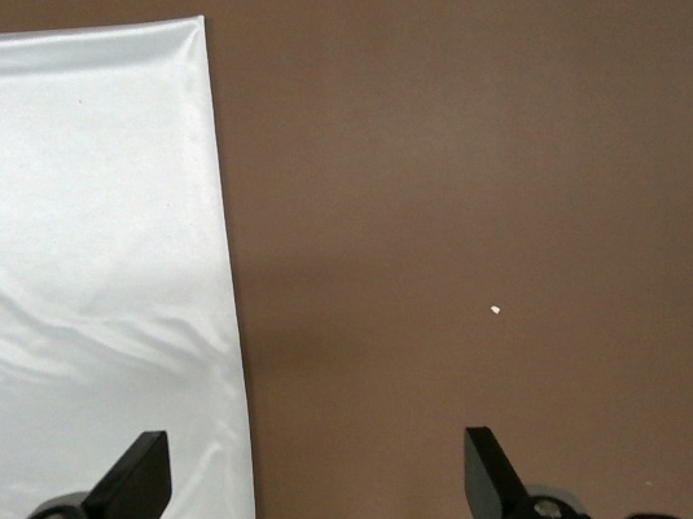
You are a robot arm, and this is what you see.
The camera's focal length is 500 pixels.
Q1. What is the direct line distance between the point at (84, 363) and the point at (49, 407) (cm)?
A1. 7.2 cm

Q2. If I drew a straight line from the point at (367, 460) to the point at (36, 506), how long would it be (cm)?
A2. 41.3 cm

Q3. Is the point at (367, 460) less than 30 cm out from the lens?
A3. no

Q4. Depth of the point at (210, 163) from the viewer (cm)?
A4. 56.5 cm

